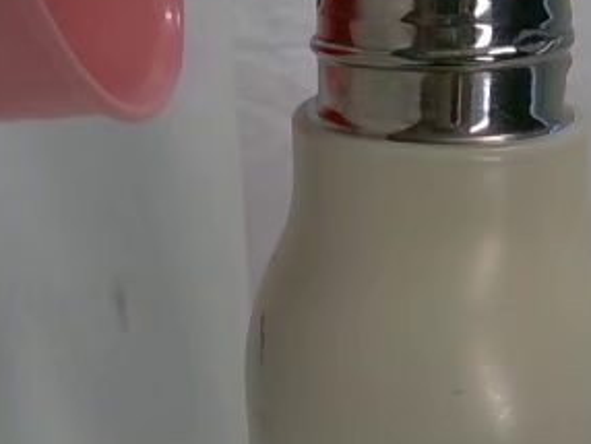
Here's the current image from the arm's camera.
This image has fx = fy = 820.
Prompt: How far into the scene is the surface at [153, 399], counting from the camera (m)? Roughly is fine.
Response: 0.33

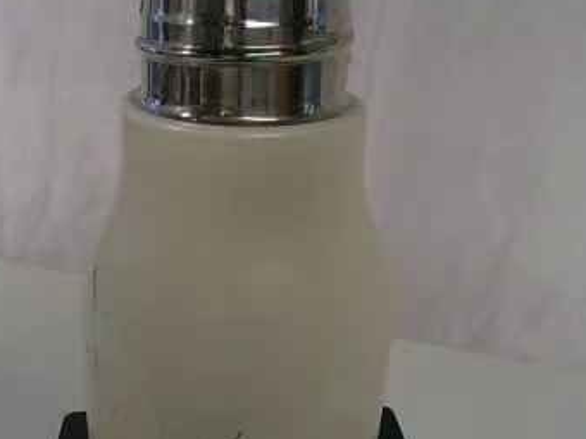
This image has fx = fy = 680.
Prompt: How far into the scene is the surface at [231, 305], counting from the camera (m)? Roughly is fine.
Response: 0.12

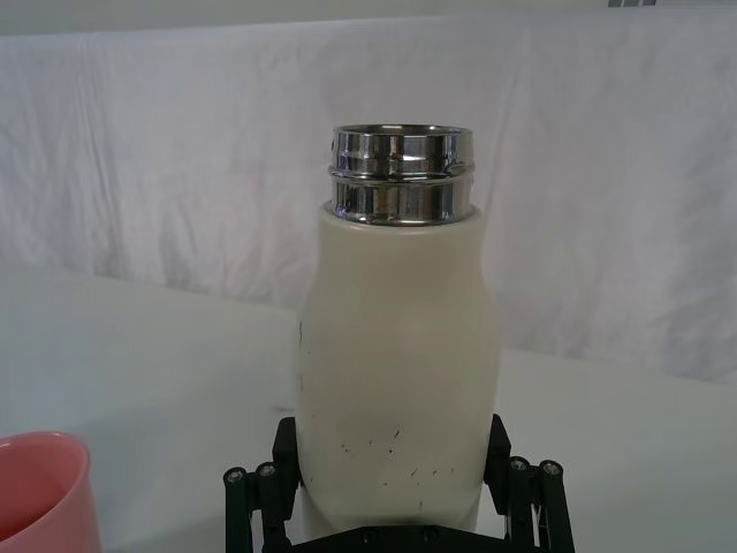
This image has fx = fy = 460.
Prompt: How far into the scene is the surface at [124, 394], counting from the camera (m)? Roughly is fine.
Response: 0.38

